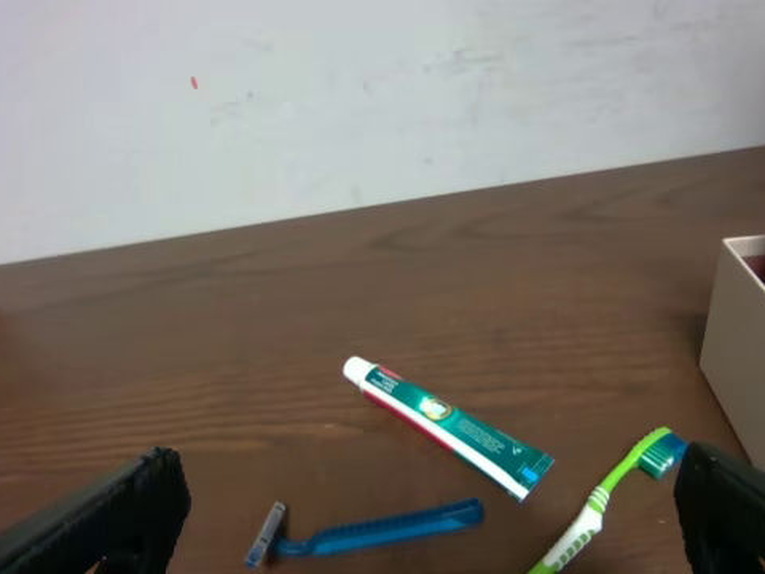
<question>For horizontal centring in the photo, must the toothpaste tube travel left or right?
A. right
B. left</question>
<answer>B</answer>
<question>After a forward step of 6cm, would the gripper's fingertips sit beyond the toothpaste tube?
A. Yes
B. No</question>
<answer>B</answer>
